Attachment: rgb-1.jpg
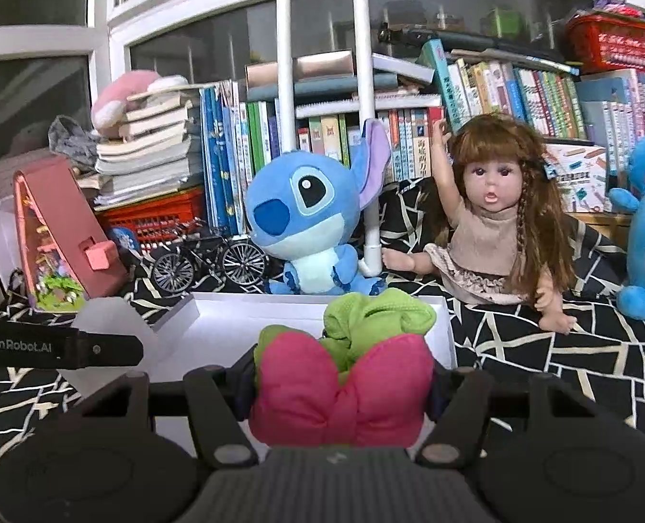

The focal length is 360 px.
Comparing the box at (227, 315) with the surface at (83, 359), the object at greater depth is the box at (227, 315).
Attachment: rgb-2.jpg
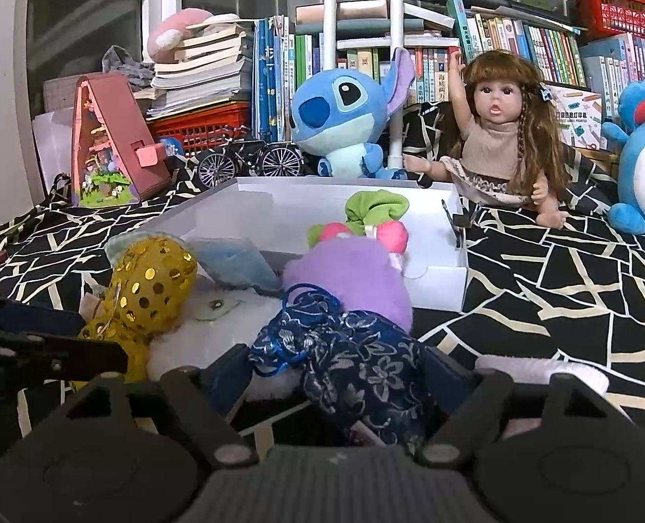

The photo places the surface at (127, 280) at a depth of 175 millimetres.
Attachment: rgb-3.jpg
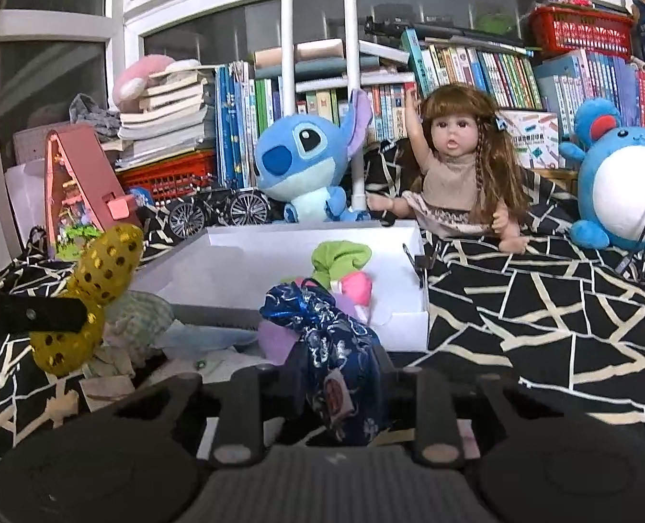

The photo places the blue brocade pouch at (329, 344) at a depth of 151 millimetres.
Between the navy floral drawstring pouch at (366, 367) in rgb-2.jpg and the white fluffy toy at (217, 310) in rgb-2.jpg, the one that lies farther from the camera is the white fluffy toy.
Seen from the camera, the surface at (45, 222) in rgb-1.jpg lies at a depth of 417 millimetres.
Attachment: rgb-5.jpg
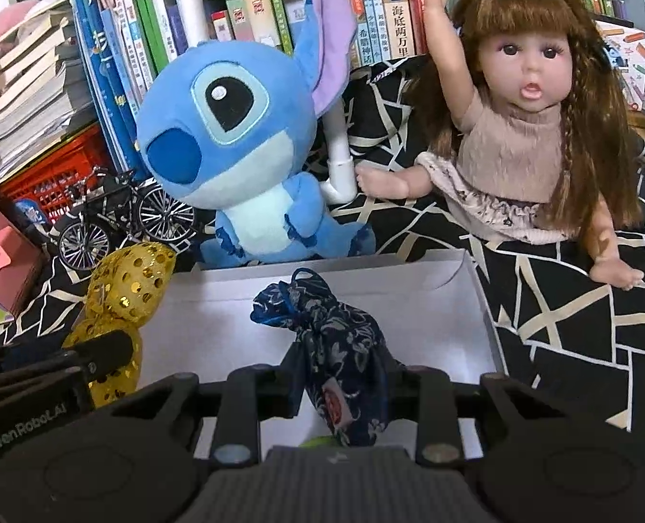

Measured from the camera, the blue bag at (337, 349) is 143 millimetres away.
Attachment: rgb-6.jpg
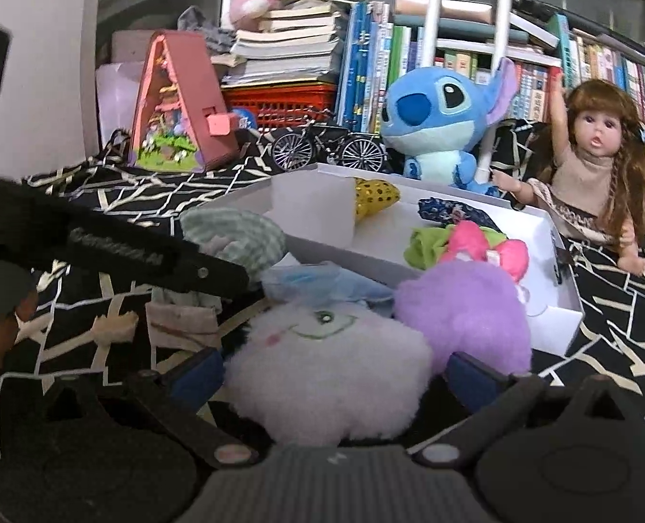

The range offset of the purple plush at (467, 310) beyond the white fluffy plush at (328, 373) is 25 millimetres.
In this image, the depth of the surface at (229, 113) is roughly 544 millimetres.
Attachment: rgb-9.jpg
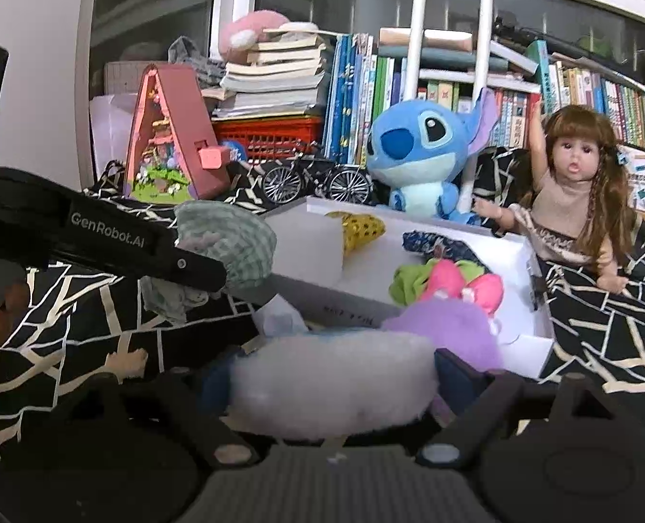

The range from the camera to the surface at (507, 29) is 476 millimetres.
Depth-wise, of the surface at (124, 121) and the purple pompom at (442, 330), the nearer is the purple pompom at (442, 330).
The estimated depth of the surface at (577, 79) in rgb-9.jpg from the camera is 436 millimetres.
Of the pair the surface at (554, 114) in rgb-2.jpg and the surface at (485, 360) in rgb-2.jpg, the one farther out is the surface at (554, 114) in rgb-2.jpg.
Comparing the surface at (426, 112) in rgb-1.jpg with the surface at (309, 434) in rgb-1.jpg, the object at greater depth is the surface at (426, 112) in rgb-1.jpg.
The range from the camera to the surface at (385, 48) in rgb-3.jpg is 519 millimetres.
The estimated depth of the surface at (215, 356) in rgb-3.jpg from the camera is 215 millimetres.
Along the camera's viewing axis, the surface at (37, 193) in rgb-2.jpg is 553 millimetres out.
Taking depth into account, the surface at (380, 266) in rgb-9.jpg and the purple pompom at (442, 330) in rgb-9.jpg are 174 millimetres apart.
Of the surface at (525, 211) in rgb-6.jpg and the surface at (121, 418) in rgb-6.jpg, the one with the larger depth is the surface at (525, 211) in rgb-6.jpg.
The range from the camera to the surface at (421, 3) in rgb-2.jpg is 520 millimetres.
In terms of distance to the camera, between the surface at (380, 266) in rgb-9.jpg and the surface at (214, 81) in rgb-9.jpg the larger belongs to the surface at (214, 81) in rgb-9.jpg.
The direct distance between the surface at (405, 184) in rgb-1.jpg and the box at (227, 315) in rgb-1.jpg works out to 289 millimetres.
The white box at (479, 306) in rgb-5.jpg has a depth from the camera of 196 millimetres.
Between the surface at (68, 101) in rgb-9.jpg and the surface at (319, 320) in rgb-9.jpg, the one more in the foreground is the surface at (319, 320) in rgb-9.jpg.
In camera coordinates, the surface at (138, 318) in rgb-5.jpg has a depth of 188 millimetres.
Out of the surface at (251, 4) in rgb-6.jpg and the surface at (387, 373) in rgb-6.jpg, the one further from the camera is the surface at (251, 4) in rgb-6.jpg.
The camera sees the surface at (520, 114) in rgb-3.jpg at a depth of 493 millimetres.
